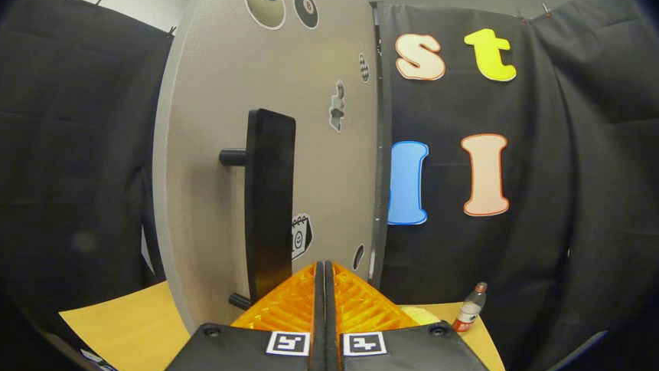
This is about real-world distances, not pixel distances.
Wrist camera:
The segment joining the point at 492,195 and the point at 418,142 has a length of 33.2 cm.
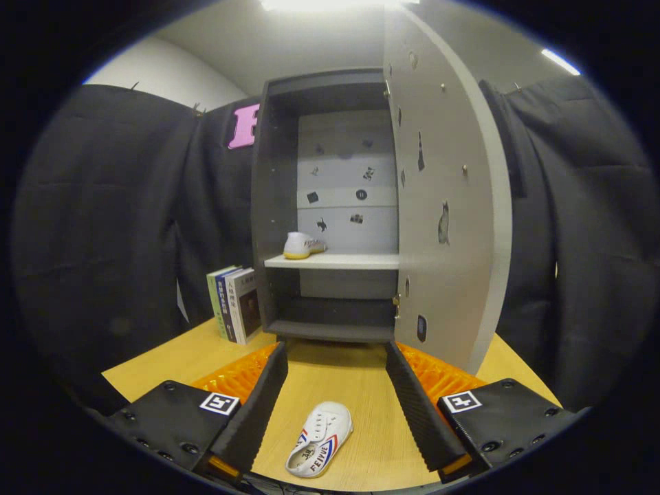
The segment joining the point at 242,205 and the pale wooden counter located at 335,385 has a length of 83.4 cm.
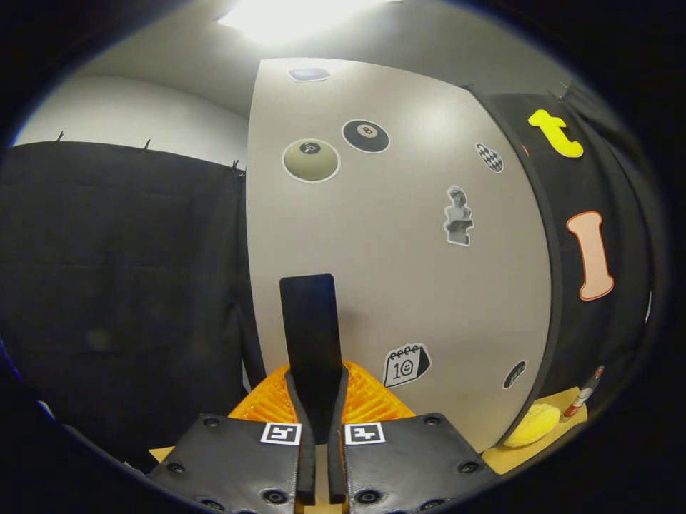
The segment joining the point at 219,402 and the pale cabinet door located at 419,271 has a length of 119.6 cm.
